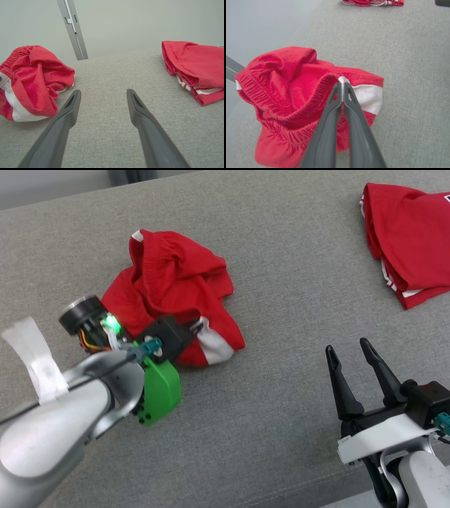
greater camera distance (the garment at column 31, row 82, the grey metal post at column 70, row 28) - the grey metal post
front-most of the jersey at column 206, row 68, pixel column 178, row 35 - the jersey at column 206, row 68
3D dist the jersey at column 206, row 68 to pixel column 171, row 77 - 2.6 in
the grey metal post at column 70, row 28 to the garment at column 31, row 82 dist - 21.4 in
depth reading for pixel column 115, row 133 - 7.1 in
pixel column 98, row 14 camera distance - 23.8 in
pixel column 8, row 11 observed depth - 22.0 in
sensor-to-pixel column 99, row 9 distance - 23.3 in
